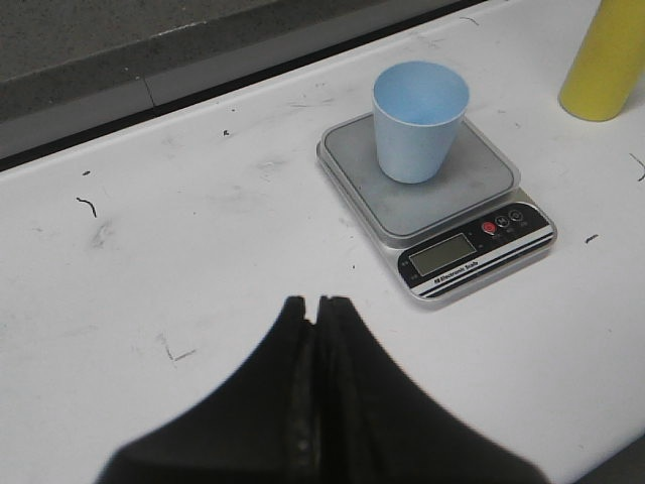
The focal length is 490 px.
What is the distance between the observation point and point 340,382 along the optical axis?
87mm

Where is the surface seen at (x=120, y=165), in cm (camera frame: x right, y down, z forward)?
(-21.0, -5.6, 51.4)

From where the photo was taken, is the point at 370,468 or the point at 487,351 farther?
the point at 487,351

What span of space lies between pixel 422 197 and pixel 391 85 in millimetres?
99

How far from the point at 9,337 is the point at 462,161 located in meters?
0.414

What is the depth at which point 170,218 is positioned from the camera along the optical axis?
473 millimetres

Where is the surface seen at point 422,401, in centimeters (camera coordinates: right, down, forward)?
(1.5, 2.8, 7.5)

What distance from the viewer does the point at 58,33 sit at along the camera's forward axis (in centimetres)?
48.8

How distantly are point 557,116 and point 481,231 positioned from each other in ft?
0.654

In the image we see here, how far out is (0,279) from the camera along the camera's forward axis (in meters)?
0.439

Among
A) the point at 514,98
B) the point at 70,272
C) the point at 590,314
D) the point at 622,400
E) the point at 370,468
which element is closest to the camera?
the point at 370,468

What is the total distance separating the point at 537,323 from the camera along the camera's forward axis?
39.9 cm

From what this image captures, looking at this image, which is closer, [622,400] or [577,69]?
[622,400]

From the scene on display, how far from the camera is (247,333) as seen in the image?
0.402m

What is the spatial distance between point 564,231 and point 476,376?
0.166m

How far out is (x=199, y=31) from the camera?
19.60 inches

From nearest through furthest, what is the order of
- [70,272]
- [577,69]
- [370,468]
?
[370,468], [70,272], [577,69]

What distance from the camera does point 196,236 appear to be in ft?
1.510

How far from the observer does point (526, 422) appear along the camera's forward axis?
35.5 cm

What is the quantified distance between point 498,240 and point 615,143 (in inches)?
7.75

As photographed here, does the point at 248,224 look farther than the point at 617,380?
Yes

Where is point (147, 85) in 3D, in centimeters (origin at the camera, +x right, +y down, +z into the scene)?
(-18.6, -14.2, 52.5)

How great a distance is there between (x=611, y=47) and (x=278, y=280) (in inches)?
14.85
